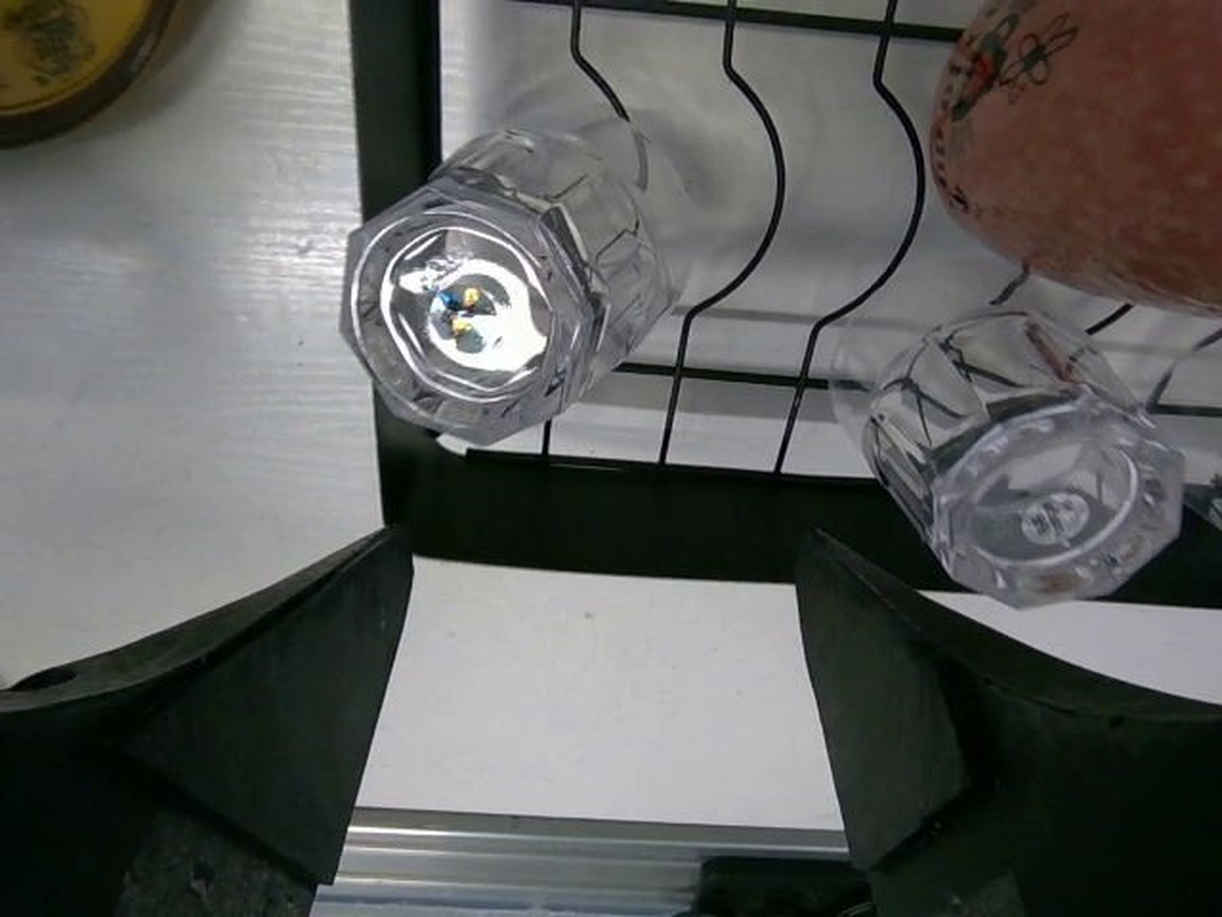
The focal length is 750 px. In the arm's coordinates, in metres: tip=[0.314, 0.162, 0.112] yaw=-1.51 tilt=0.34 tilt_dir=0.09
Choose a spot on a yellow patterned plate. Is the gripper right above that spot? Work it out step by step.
Yellow patterned plate: pixel (69, 52)
Where the gripper would land: (615, 362)
Error right in the image ≈ -0.138 m
Error up in the image ≈ 0.085 m
Image right, in the arm's axes = (cos(yaw), sin(yaw)) = (cos(-1.51), sin(-1.51)) = (0.061, -0.998)
Image up, in the arm's axes = (-sin(yaw), cos(yaw)) = (0.998, 0.061)
Move = error right × image right + error up × image up = -0.138 × (0.061, -0.998) + 0.085 × (0.998, 0.061) = (0.076, 0.143) m
New position = tip + move = (0.314, 0.162) + (0.076, 0.143) = (0.390, 0.305) m
Length of the move = √(0.076² + 0.143²) = 0.162 m
Lined up (within 0.02 m)? 0.162 ≥ 0.02, so no
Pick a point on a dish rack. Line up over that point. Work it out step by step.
Dish rack: pixel (545, 507)
Where the gripper would land: (615, 362)
Error right in the image ≈ -0.019 m
Error up in the image ≈ -0.027 m
Image right, in the arm's axes = (cos(yaw), sin(yaw)) = (cos(-1.51), sin(-1.51)) = (0.061, -0.998)
Image up, in the arm's axes = (-sin(yaw), cos(yaw)) = (0.998, 0.061)
Move = error right × image right + error up × image up = -0.019 × (0.061, -0.998) + (-0.027) × (0.998, 0.061) = (-0.028, 0.017) m
New position = tip + move = (0.314, 0.162) + (-0.028, 0.017) = (0.286, 0.179) m
Length of the move = √((-0.028)² + 0.017²) = 0.033 m
Lined up already (within 0.02 m)? 0.033 ≥ 0.02, so no
